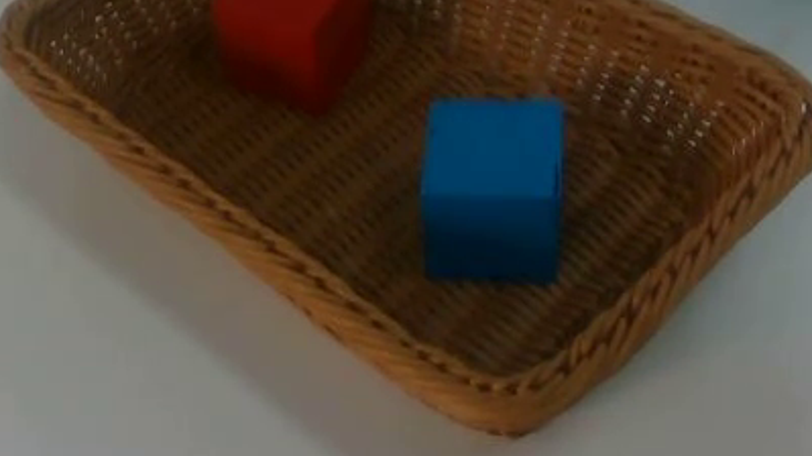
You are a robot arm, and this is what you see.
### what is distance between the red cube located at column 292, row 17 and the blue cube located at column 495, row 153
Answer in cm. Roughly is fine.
11

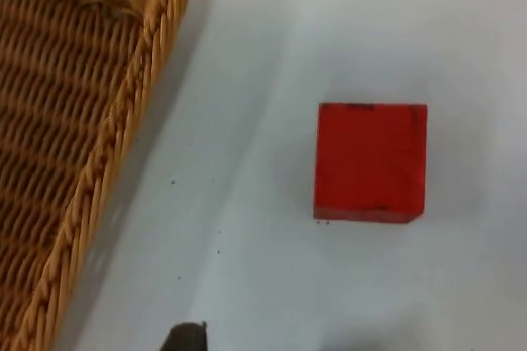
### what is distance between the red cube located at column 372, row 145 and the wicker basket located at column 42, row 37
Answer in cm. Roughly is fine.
20

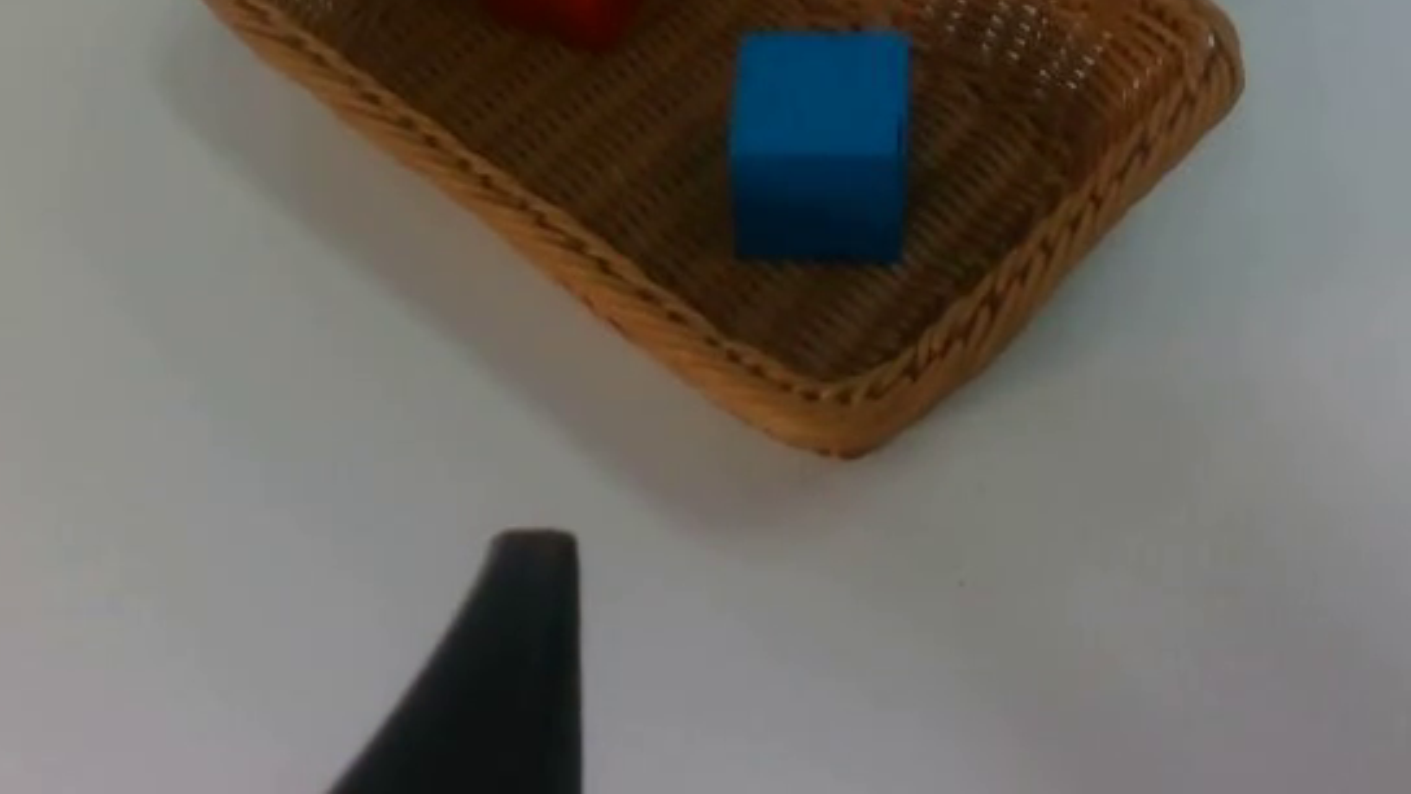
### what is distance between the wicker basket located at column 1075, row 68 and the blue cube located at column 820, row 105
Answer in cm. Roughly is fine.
10

